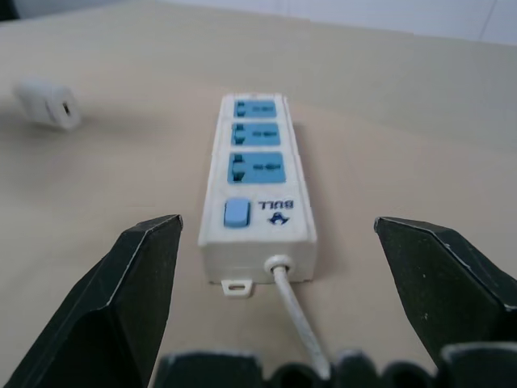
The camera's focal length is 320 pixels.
**Between the blue switch and the power strip, which one has the shorter length in reality?**
the blue switch

**Is the white charger to the right of the blue switch or to the left of it, in the image?**
left

**When the white charger is moved to the power strip, does it go right or left in the photo?**
right

**Up or down: where is the white charger in the image relative to the power strip?**
up

**Seen from the camera, does the power strip appear farther or closer than the white charger?**
closer

**To drag the blue switch across to the white charger, does it go up or down in the image?**
up

